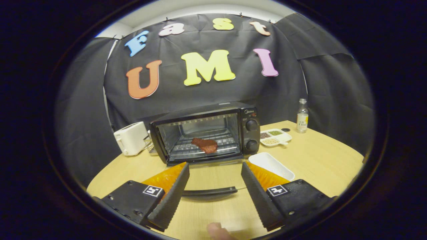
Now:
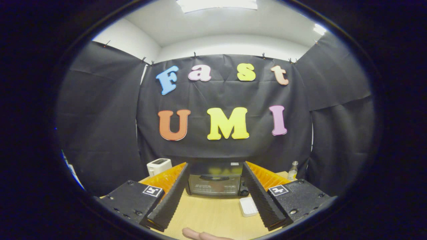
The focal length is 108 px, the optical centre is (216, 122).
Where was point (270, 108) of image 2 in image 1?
[254, 50]
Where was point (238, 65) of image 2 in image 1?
[214, 19]
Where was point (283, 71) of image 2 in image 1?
[263, 26]
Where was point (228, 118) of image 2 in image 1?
[207, 60]
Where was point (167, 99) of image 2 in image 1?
[135, 58]
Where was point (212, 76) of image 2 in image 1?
[185, 29]
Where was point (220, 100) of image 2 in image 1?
[196, 45]
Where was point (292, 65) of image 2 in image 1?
[272, 24]
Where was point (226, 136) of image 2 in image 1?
[207, 79]
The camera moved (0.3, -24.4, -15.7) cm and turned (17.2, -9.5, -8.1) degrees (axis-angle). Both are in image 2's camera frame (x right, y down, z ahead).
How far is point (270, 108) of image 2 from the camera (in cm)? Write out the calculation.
Match in image 1: (254, 50)
Lens distortion: too large to triangulate
Depth ≈ 86.4 cm
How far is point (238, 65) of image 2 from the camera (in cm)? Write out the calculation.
Match in image 1: (214, 19)
Lens distortion: too large to triangulate
Depth ≈ 96.6 cm
